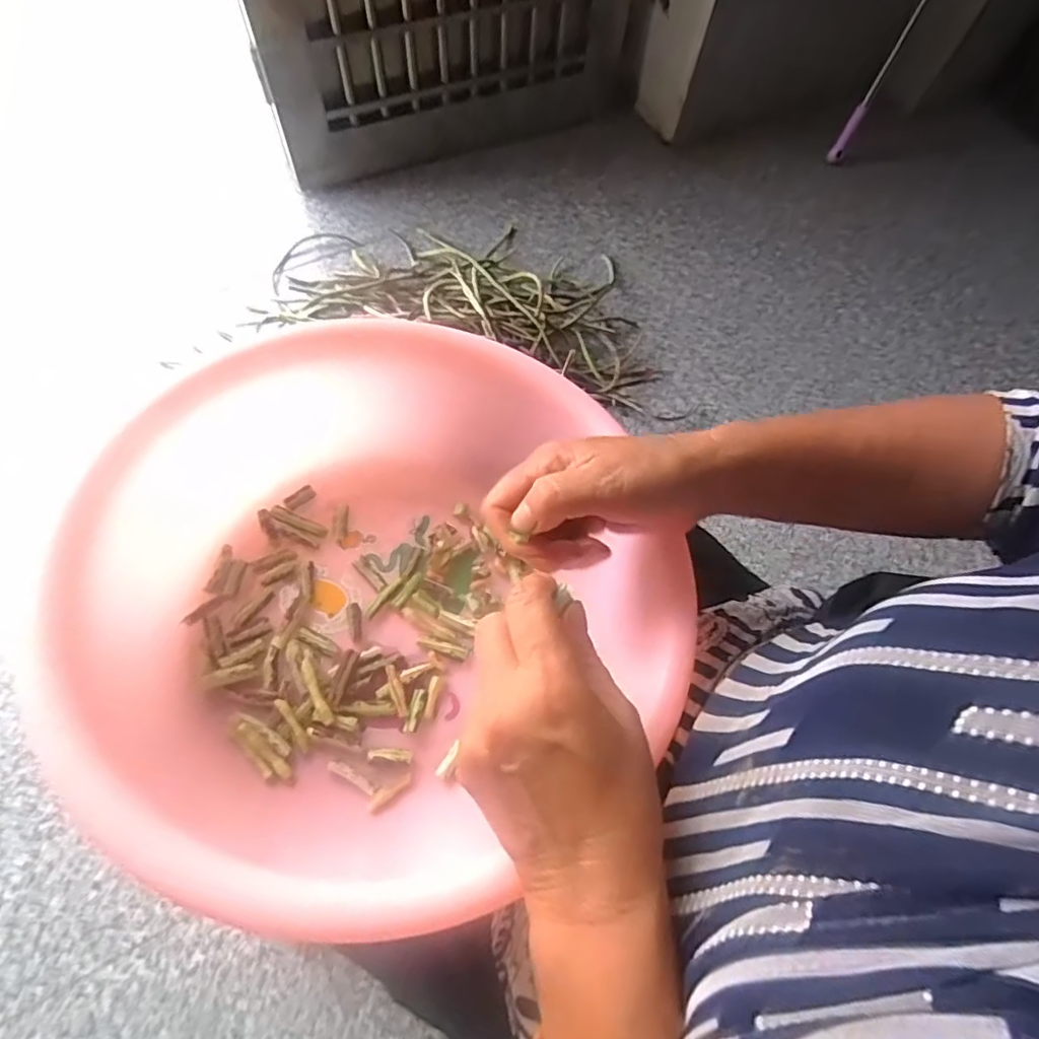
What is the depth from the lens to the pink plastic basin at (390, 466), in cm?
34.4
